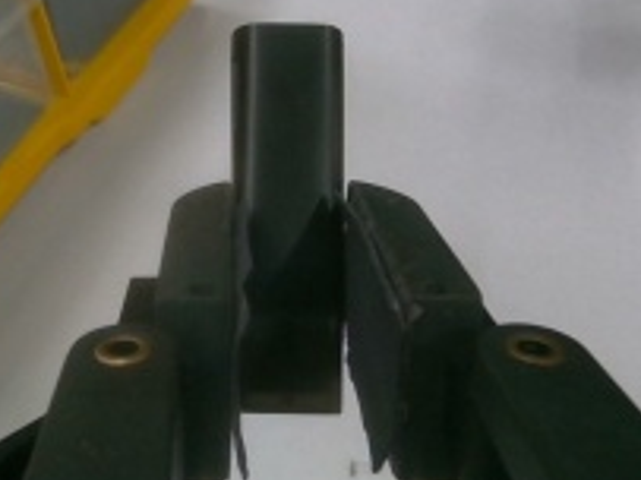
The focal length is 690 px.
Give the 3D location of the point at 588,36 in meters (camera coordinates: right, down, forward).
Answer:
(0.161, -0.124, 0.434)

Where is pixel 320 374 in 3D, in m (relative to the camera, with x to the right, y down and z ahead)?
(0.000, 0.018, 0.094)

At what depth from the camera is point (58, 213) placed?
1.091 feet

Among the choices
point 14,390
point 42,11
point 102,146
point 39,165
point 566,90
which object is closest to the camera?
point 14,390

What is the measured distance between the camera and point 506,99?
398 mm

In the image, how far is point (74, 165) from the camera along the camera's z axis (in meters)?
0.352

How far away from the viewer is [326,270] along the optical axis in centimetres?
9.4

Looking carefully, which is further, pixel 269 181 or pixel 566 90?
pixel 566 90

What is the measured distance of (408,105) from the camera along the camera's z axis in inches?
15.44

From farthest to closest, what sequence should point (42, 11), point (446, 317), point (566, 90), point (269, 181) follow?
point (566, 90) > point (42, 11) > point (269, 181) > point (446, 317)

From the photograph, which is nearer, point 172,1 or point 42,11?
point 42,11

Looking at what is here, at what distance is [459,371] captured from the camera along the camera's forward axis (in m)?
0.077

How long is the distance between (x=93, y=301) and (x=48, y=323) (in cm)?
2.2

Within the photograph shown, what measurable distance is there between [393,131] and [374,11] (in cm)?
10.9

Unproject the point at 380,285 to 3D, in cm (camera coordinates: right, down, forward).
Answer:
(0.7, 0.5, 8.1)

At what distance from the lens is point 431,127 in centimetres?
38.2

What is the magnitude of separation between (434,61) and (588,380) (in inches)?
14.51

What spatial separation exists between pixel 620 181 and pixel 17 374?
303 millimetres

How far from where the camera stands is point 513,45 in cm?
42.7

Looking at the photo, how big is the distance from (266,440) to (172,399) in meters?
0.222

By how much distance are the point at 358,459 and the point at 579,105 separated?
0.239 m

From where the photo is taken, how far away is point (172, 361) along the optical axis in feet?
0.220
